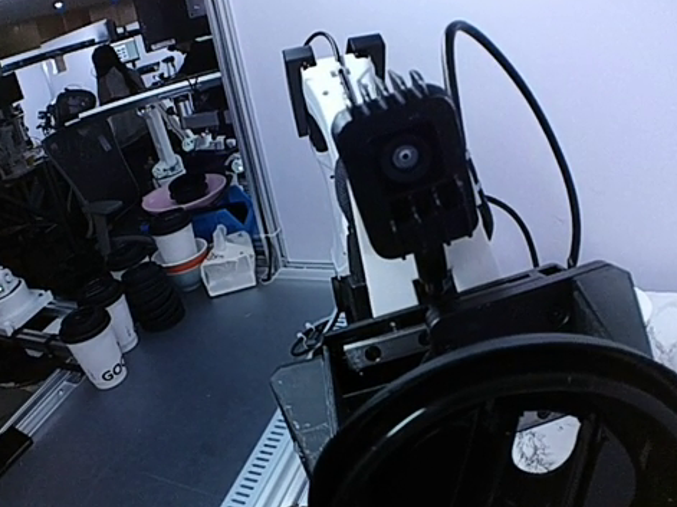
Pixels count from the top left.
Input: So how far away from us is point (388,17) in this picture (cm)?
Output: 70.8 cm.
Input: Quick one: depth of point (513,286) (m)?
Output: Approximately 0.164 m.
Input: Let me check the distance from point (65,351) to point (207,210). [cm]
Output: Estimated: 40.9 cm.
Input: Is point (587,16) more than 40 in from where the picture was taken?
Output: no
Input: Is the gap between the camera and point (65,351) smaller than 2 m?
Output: yes
